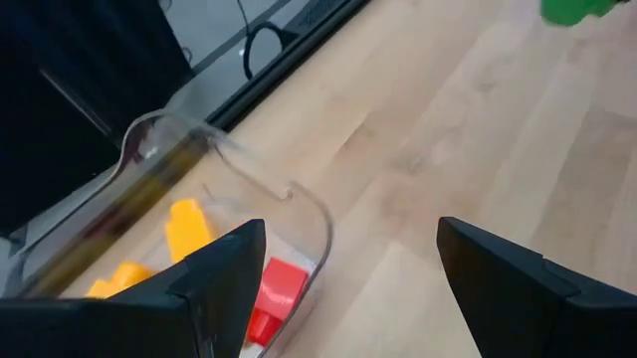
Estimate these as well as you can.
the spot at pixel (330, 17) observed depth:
419 millimeters.
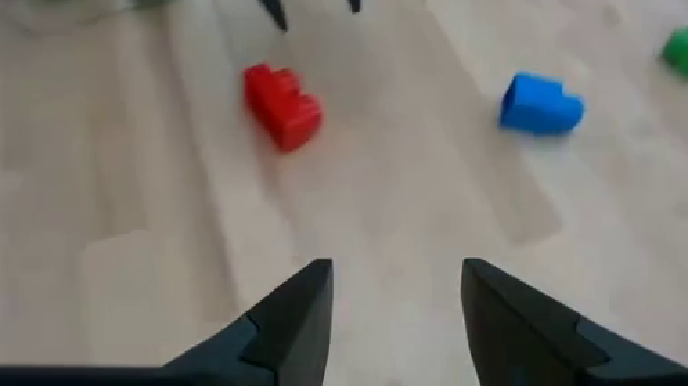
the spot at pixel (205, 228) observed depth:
313 millimeters.
